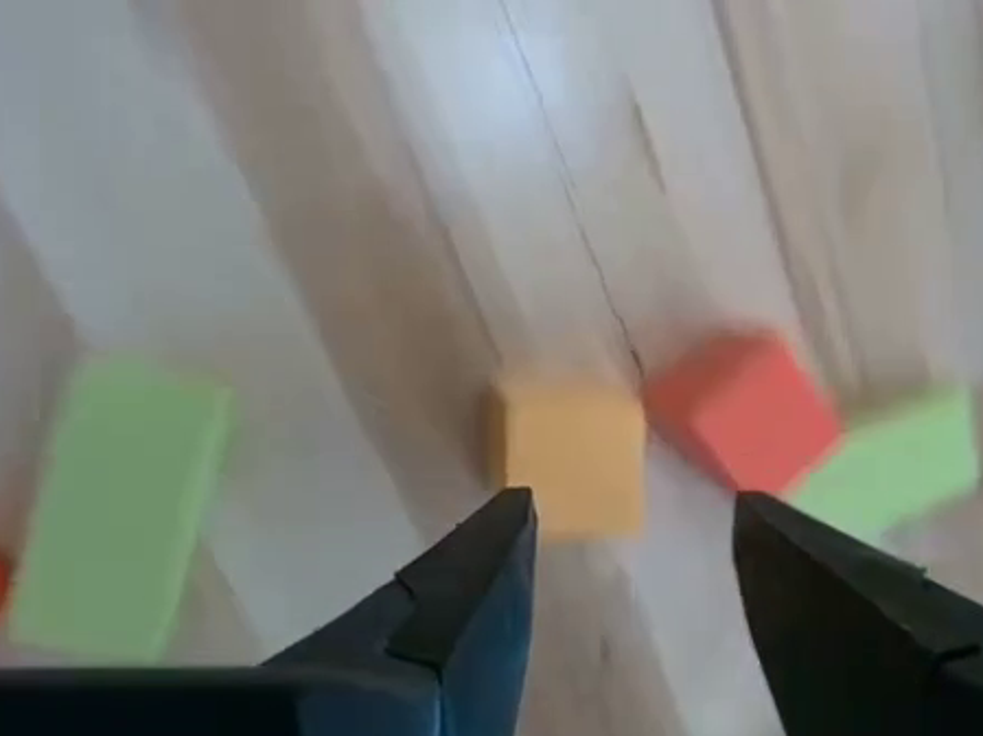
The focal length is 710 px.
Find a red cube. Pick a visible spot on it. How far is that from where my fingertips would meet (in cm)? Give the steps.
Where the fingertips would meet: at (642, 521), depth ≈ 10.9 cm
Red cube: at (741, 410), depth ≈ 15.3 cm
Ahead = object depth − fingertip depth = 15.3 − 10.9 = 4.4 cm
Right of the fingertips ≈ 2.6 cm
Down from the fingertips ≈ -1.6 cm
Total distance = √(ahead² + right² + down²) = √(4.4² + 2.6² + (-1.6)²) = 5.4 cm
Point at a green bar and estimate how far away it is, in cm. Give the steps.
Pixel: (894, 465)
Edges: (862, 418), (920, 518)
Size in the image = √((920 − 862)² + (518 − 418)²) = 116 px
Real size ≈ 3.1 cm
Depth = focal length × real size ÷ size in the image = 710 × 3.1 ÷ 116 = 19.0 cm
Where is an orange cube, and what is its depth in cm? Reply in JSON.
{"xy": [570, 456], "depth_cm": 14.7}
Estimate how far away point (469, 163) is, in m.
0.160
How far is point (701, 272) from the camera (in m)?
0.177
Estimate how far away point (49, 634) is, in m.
0.144
